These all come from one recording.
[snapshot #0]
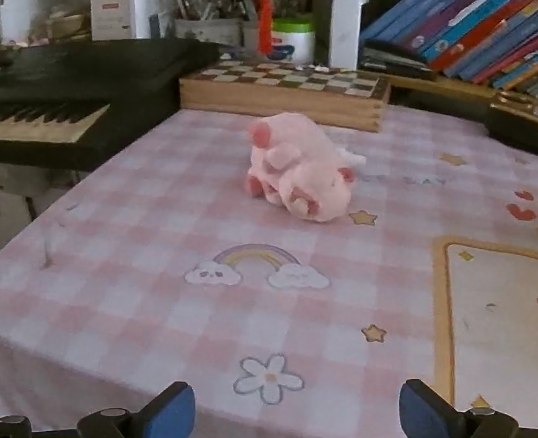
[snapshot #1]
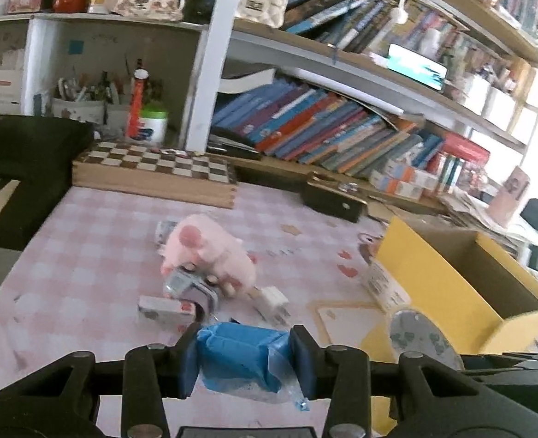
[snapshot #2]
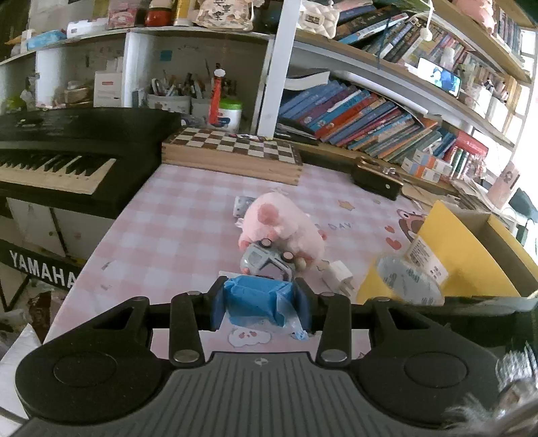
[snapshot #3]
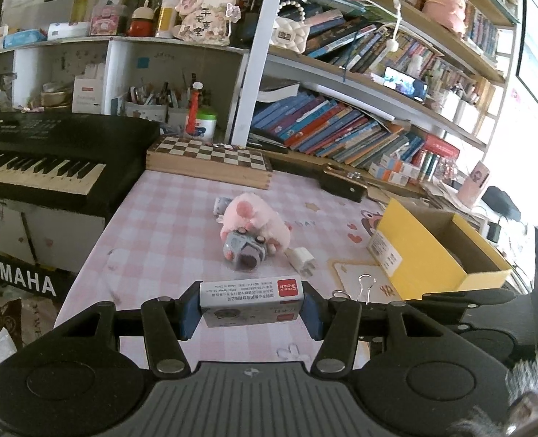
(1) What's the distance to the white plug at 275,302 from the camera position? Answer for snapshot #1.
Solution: 14.5 inches
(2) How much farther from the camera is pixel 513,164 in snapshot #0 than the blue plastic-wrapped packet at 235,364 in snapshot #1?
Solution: 16.7 inches
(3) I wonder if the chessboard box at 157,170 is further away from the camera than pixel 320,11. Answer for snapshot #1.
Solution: no
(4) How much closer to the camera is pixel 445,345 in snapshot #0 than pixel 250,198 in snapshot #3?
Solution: 4.7 inches
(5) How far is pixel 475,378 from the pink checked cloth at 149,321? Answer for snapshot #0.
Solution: 8.6 inches
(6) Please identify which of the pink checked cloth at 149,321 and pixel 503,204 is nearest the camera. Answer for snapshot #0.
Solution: the pink checked cloth at 149,321
